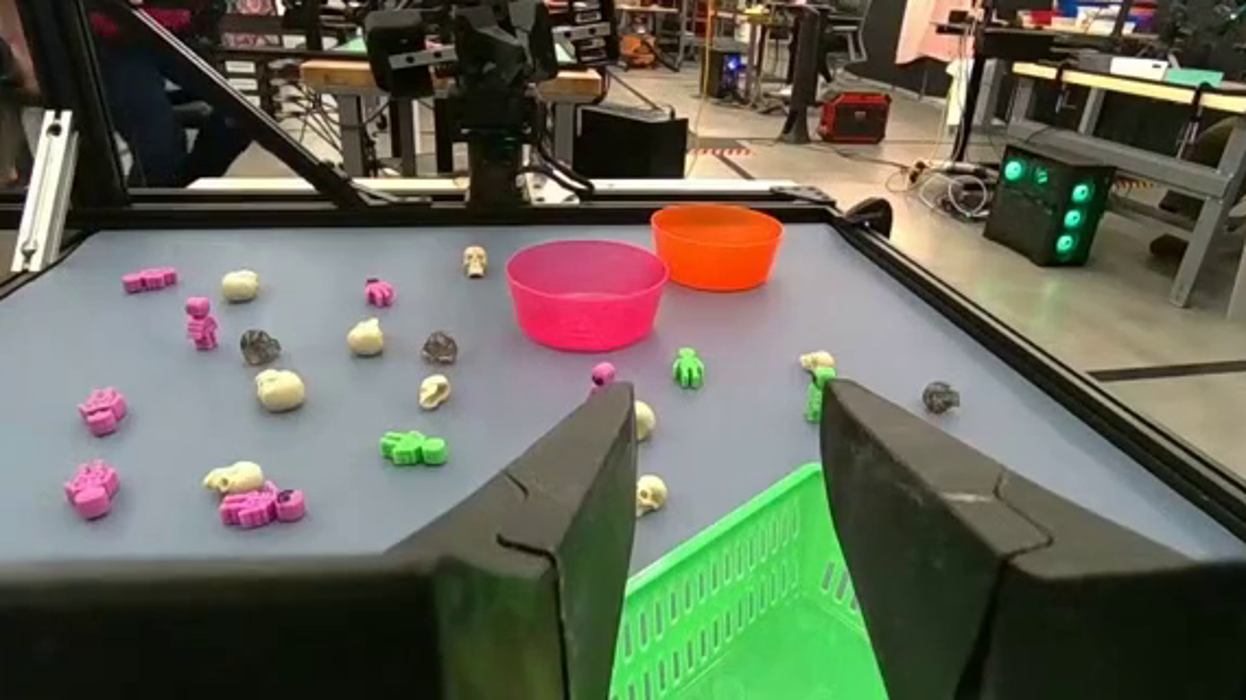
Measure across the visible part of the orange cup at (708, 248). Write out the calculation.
True span: about 10.0 cm
Edges: (656, 248), (777, 248)
Apparent span = 777 - 656 = 121 px
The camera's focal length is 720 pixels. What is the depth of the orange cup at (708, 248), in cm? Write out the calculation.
Depth = focal length * true span / apparent span = 720 * 10.0 / 121 = 59.5 cm
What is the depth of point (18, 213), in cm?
61.4
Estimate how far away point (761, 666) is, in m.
0.263
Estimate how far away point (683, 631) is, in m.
0.248
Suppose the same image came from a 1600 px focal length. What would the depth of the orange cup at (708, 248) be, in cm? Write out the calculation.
Depth = focal length * true span / apparent span = 1600 * 10.0 / 121 = 132.2 cm
